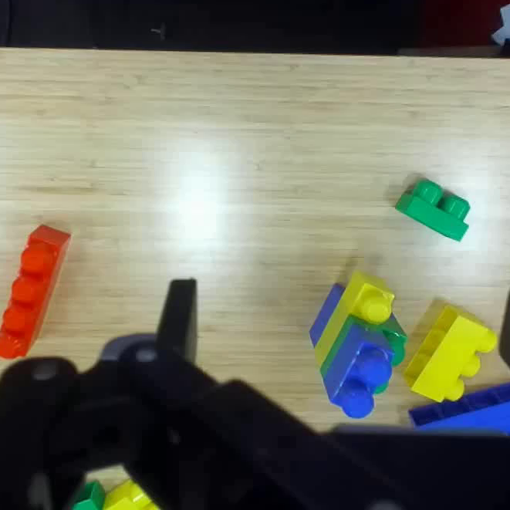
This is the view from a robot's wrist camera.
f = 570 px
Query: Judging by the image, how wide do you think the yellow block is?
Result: roughly 60 mm
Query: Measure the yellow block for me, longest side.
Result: Looks like 96 mm.
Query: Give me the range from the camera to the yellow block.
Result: Looks like 580 mm.
